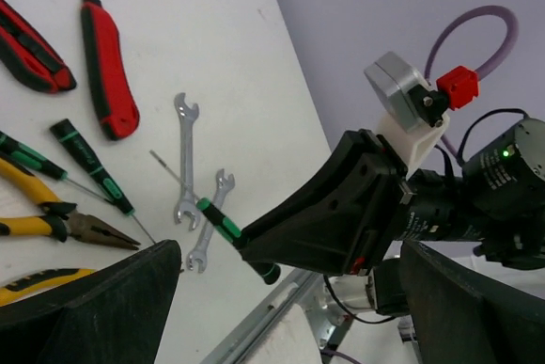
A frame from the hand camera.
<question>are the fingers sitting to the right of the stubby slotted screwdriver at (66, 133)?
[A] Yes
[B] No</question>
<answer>A</answer>
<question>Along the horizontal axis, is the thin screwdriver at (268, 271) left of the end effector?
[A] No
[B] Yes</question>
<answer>B</answer>
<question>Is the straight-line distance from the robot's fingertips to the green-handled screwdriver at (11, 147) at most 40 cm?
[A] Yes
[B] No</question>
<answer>A</answer>
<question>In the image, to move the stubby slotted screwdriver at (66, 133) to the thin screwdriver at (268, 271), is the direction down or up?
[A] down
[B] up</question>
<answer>A</answer>
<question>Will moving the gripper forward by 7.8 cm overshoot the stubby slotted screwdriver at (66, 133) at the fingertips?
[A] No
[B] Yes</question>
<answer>A</answer>
